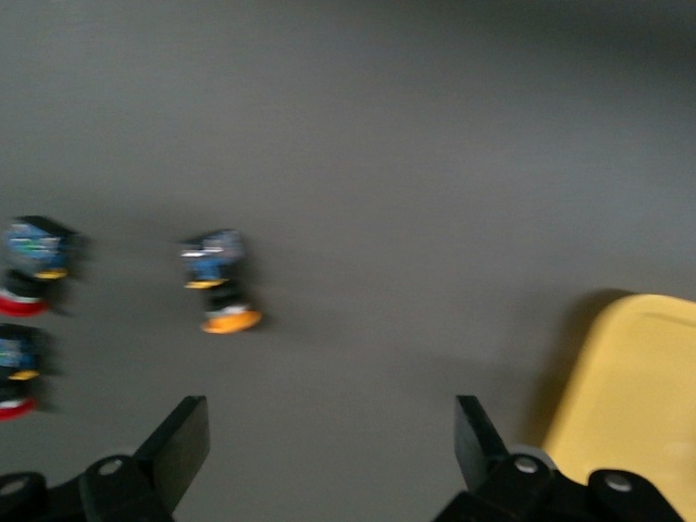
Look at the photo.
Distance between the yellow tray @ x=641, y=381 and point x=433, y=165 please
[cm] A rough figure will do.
26
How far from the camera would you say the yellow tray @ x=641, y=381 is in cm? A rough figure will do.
36
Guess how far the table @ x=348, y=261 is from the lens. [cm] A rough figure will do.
35
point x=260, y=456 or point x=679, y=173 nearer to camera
point x=679, y=173
